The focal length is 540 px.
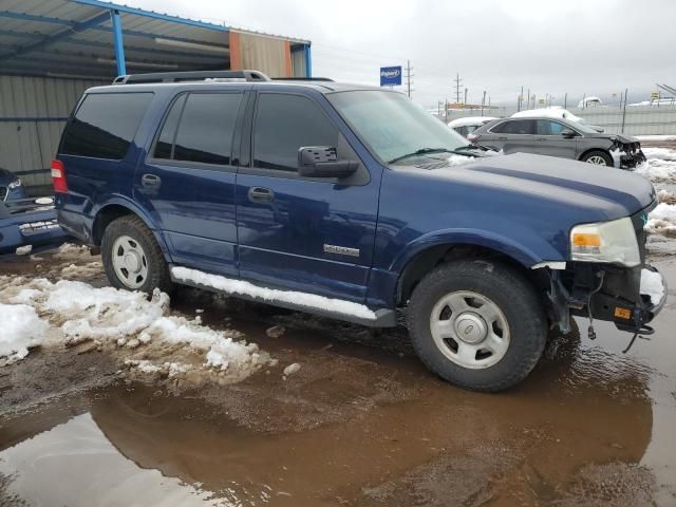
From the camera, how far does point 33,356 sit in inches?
156

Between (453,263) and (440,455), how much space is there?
1.13 m

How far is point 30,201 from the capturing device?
7059 mm

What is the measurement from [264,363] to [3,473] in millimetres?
1618

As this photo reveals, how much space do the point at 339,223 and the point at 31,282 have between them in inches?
147

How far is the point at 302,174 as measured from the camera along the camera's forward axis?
11.4 ft

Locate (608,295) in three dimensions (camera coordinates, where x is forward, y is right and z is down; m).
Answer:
(3.11, 1.55, 0.24)

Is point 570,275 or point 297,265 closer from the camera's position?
point 570,275

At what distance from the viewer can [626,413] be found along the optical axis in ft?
10.2

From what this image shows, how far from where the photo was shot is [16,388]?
3525 mm

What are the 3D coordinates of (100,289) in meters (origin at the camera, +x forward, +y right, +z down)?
(4.99, -2.17, 0.33)

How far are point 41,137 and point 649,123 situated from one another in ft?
101

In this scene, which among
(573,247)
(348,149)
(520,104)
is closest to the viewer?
(573,247)

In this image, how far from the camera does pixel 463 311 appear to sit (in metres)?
3.31

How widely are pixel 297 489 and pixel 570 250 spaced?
6.12 feet

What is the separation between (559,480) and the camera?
8.36ft

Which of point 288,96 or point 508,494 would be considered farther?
point 288,96

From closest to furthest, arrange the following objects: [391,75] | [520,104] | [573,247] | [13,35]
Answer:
[573,247]
[13,35]
[391,75]
[520,104]

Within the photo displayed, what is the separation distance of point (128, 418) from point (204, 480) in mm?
803

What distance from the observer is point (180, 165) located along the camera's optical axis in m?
4.35

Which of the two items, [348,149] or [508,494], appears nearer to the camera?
[508,494]

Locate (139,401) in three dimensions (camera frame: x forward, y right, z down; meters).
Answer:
(3.33, -1.21, 0.91)

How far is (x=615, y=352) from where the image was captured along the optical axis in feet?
12.7
